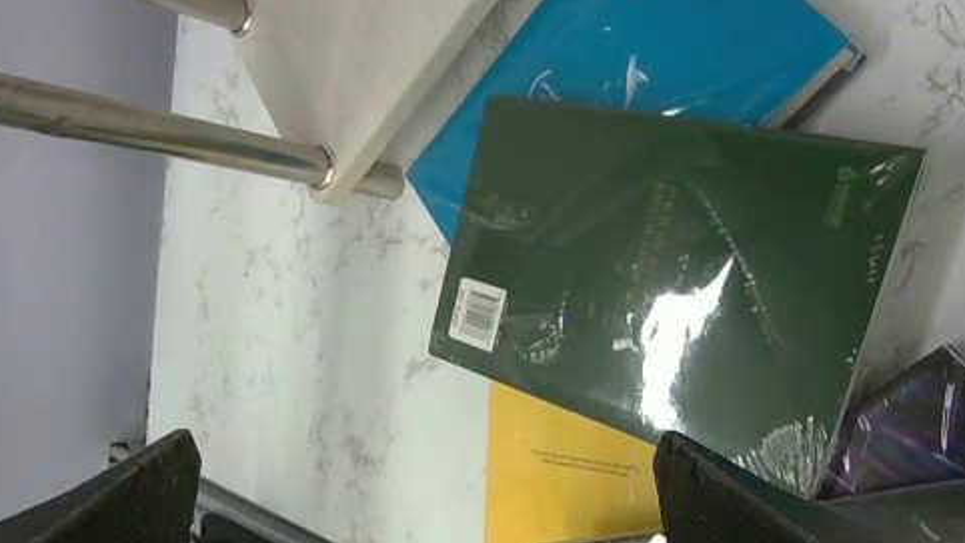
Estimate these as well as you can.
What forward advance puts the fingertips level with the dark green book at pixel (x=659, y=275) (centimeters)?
around 17.7 centimeters
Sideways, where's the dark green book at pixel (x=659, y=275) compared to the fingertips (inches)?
right 4.3 inches
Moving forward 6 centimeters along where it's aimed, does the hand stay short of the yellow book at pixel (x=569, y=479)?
yes
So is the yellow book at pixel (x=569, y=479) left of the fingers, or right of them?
right
